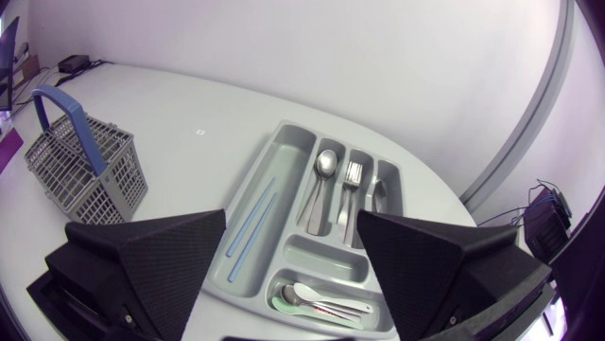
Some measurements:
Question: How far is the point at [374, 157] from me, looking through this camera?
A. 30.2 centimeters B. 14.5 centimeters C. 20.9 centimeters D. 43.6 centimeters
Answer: D.

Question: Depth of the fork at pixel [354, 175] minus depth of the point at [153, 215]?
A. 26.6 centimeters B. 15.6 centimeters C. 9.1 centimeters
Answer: B.

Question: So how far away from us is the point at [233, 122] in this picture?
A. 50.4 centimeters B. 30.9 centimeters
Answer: A.

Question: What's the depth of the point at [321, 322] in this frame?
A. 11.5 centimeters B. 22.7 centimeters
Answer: B.

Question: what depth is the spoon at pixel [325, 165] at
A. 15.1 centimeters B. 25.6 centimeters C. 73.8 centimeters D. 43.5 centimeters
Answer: D.

